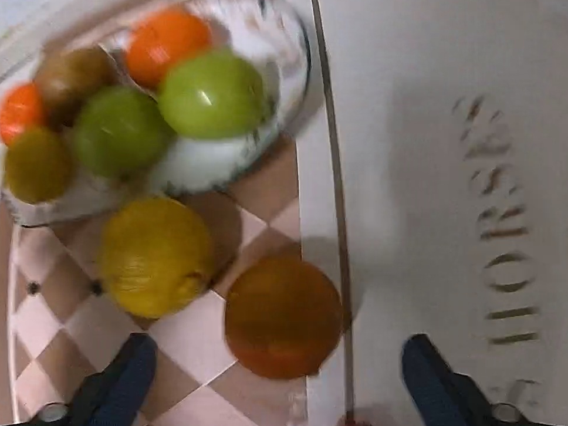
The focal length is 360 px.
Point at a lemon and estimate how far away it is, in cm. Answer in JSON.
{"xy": [157, 251], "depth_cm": 15.8}
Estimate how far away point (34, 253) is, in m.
0.26
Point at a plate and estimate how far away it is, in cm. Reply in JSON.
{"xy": [261, 29], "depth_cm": 21.4}
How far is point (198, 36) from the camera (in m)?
0.20
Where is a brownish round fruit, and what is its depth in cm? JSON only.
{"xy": [284, 312], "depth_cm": 14.0}
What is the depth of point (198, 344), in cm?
20.2
